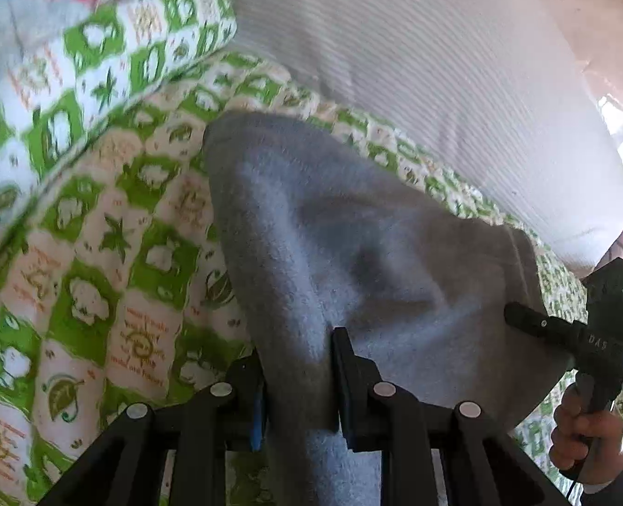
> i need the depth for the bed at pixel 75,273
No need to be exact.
It's 11cm away.
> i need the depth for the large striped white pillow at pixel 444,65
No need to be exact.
It's 30cm away.
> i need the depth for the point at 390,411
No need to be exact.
It's 7cm away.
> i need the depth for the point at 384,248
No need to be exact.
It's 16cm away.
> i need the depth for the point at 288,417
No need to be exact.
It's 8cm away.
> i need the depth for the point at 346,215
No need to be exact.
It's 16cm away.
